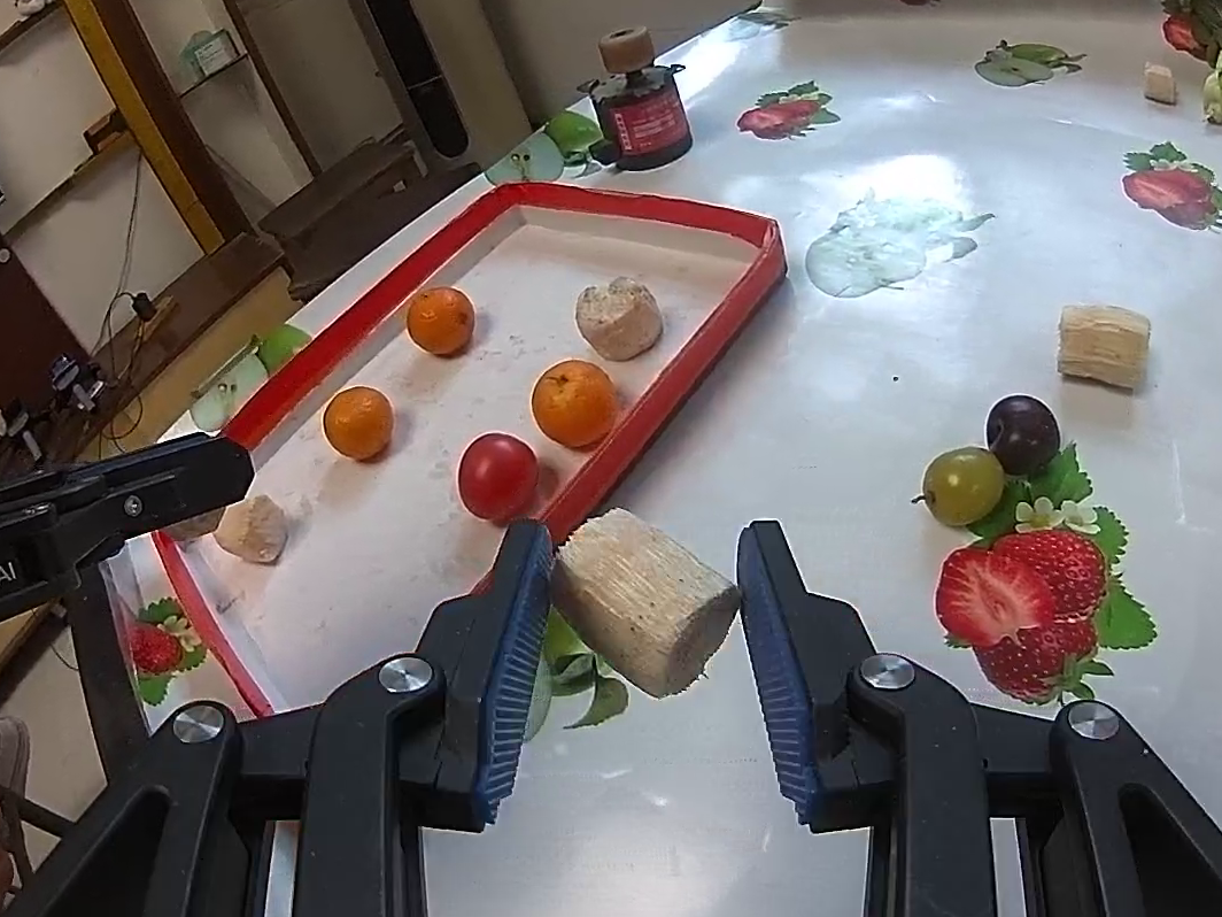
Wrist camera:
Is the red tomato at (496, 477) under 1 centimetre wide? Write 1 for yes and 0 for no.
=> 0
Which lateral direction should the red-rimmed white tray at (381, 539) be displaced in so that it is horizontally centred in the frame, the camera remaining stationary?
=> right
